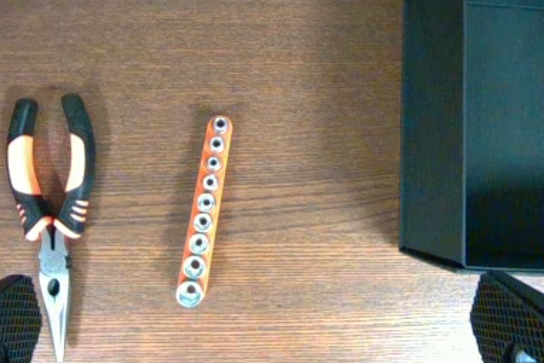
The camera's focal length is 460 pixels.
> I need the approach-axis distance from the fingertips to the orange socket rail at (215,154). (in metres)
About 0.194 metres
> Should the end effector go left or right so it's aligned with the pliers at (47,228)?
Left
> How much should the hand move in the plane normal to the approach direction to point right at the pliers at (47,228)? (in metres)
Left by 0.132 metres, then down by 0.107 metres
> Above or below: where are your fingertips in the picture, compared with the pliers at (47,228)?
Below
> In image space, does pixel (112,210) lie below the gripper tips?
No
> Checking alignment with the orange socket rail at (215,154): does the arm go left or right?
Left
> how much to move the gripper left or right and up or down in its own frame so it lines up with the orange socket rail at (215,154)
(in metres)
Left by 0.028 metres, then down by 0.072 metres
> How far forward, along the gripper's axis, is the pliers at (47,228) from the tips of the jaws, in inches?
About 6.4 inches
